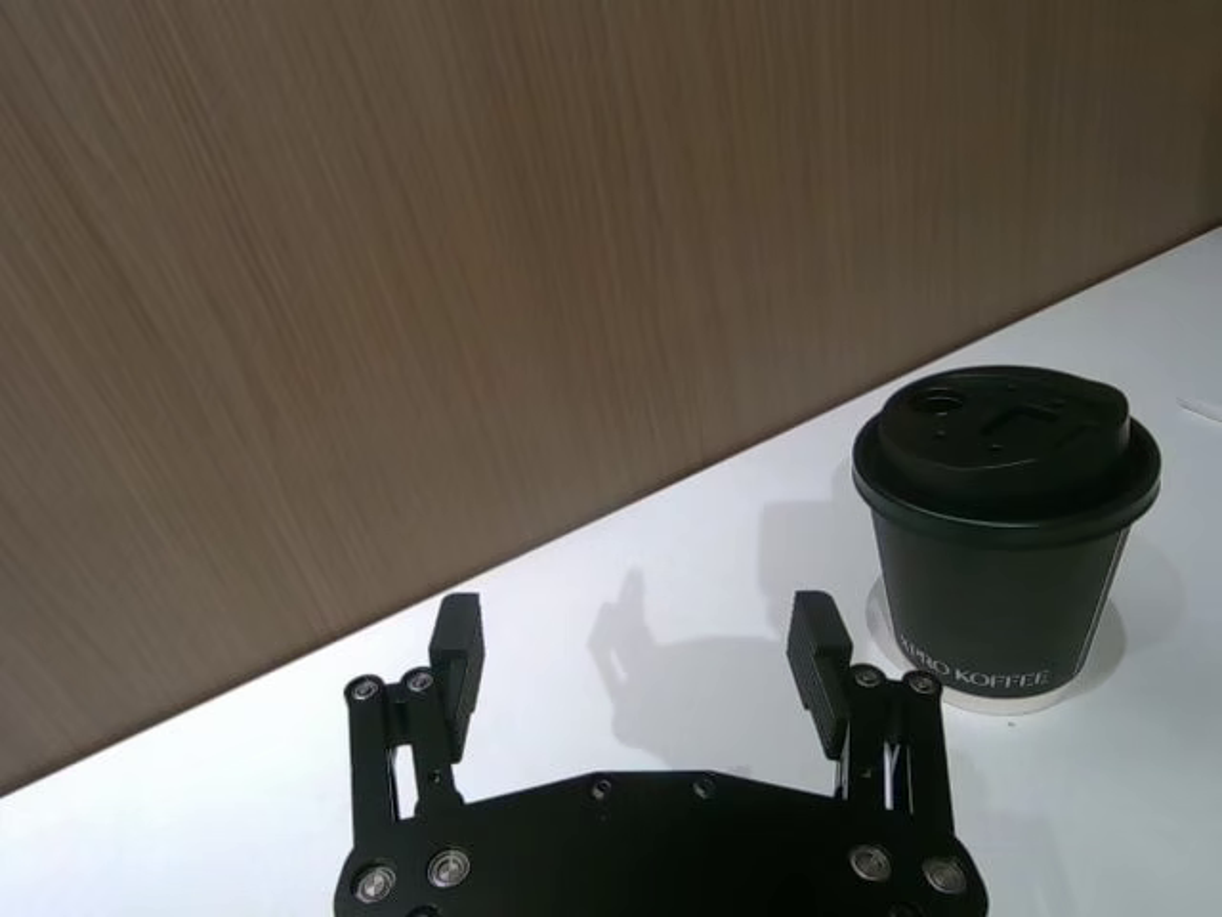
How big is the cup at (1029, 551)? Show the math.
True size ≈ 11.6 cm
Edge pixels: (979, 367), (1066, 684)
Apparent size = √((1066 − 979)² + (684 − 367)²) = 329 px
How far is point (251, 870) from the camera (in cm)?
28.8
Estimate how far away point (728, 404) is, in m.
0.452
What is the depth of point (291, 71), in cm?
29.0
